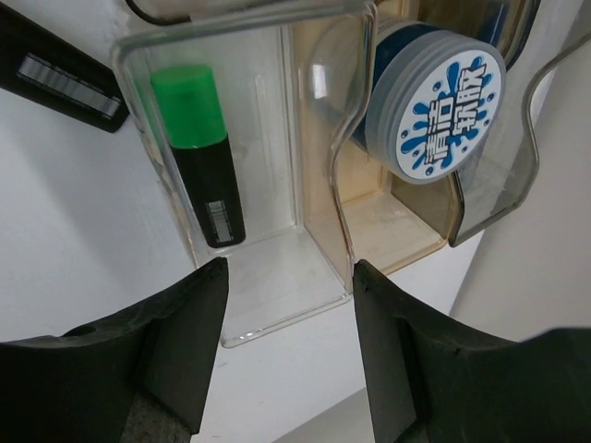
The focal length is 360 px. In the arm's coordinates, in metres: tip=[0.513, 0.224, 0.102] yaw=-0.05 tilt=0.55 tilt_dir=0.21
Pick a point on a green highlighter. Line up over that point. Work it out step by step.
Green highlighter: pixel (199, 151)
Spot straight below the gripper: (231, 184)
Gap right in the image ~ -0.012 m
Gap up in the image ~ 0.024 m
Image right, in the arm's axes = (cos(yaw), sin(yaw)) = (cos(-0.05), sin(-0.05)) = (0.999, -0.050)
Image up, in the arm's axes = (-sin(yaw), cos(yaw)) = (0.050, 0.999)
Move = gap right * image right + gap up * image up = -0.012 * (0.999, -0.050) + 0.024 * (0.050, 0.999) = (-0.011, 0.025) m
Goal = tip + move = (0.513, 0.224) + (-0.011, 0.025) = (0.502, 0.249) m
Length of the move = sqrt((-0.011)**2 + 0.025**2) = 0.027 m
Lined up to begin with (within 0.02 m)? 0.027 >= 0.02, so no
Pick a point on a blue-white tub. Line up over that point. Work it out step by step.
Blue-white tub: pixel (434, 115)
Spot straight below the gripper: (231, 184)
Gap right in the image ~ 0.074 m
Gap up in the image ~ 0.045 m
Image right, in the arm's axes = (cos(yaw), sin(yaw)) = (cos(-0.05), sin(-0.05)) = (0.999, -0.050)
Image up, in the arm's axes = (-sin(yaw), cos(yaw)) = (0.050, 0.999)
Move = gap right * image right + gap up * image up = 0.074 * (0.999, -0.050) + 0.045 * (0.050, 0.999) = (0.076, 0.041) m
Goal = tip + move = (0.513, 0.224) + (0.076, 0.041) = (0.589, 0.265) m
Length of the move = sqrt(0.076**2 + 0.041**2) = 0.086 m
Lined up to begin with (within 0.02 m)? 0.086 >= 0.02, so no
